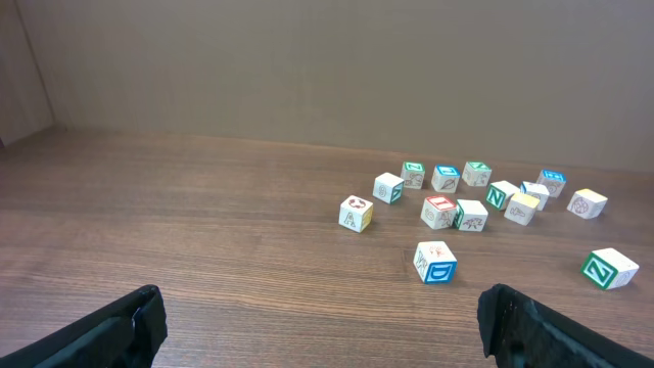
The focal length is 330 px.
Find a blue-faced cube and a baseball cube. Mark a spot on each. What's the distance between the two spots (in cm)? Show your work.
Blue-faced cube: pixel (446, 177), depth: about 49.2 cm
Baseball cube: pixel (439, 208), depth: about 41.1 cm
Gap in the image plane: about 5.4 cm
Depth gap = 49.2 - 41.1 = 8.1 cm
Distance = sqrt(gap in the image plane^2 + depth gap^2) = sqrt(5.4^2 + 8.1^2) = 9.7 cm
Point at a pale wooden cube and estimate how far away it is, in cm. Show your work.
Pixel: (355, 216)
Opposite edges: (349, 228), (361, 198)
Apparent size = sqrt((361 - 349)^2 + (228 - 198)^2) = 32 px
Actual size: about 4.0 cm
Distance from the camera = focal length * actual size / apparent size = 330 * 4.0 / 32 = 41.2 cm
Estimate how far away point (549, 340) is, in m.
0.069
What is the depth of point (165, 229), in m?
0.380
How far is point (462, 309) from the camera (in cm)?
31.1
